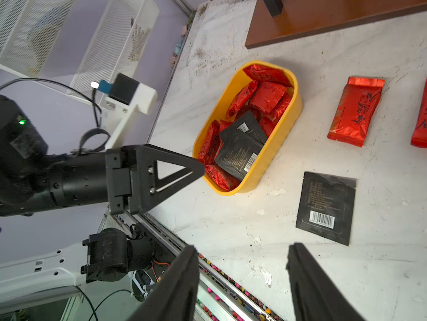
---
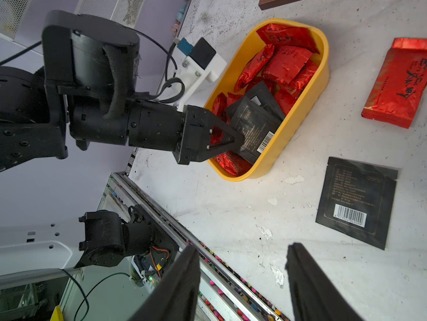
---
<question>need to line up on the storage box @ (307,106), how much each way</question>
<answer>3.7 in right; 0.2 in up</answer>
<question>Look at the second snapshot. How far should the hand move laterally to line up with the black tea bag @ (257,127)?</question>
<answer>0.9 in right</answer>
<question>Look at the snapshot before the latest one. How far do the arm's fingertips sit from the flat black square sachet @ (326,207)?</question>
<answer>9.9 in</answer>
